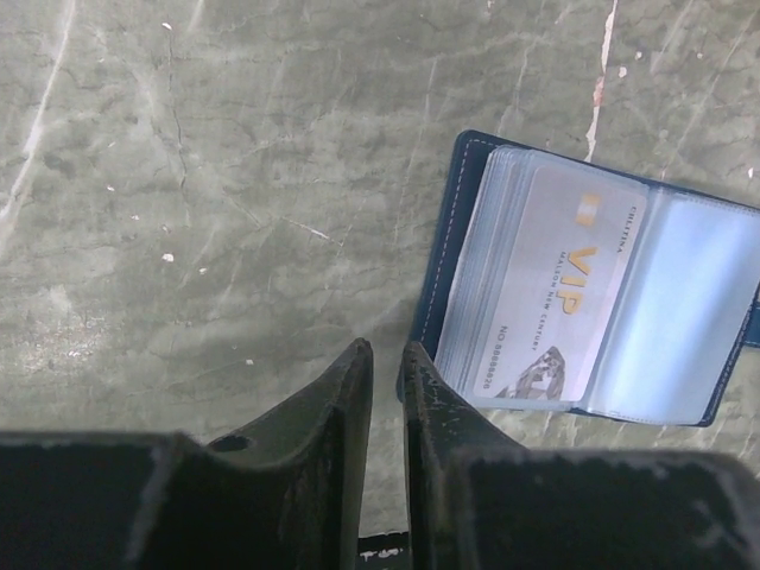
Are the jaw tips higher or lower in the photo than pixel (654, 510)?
higher
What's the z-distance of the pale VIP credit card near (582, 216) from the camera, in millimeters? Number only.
186
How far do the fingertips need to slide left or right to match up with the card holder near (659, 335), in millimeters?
109 to the right
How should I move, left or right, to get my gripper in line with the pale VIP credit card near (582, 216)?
right
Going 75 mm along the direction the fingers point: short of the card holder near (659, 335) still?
no
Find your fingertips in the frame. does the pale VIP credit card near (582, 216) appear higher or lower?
higher
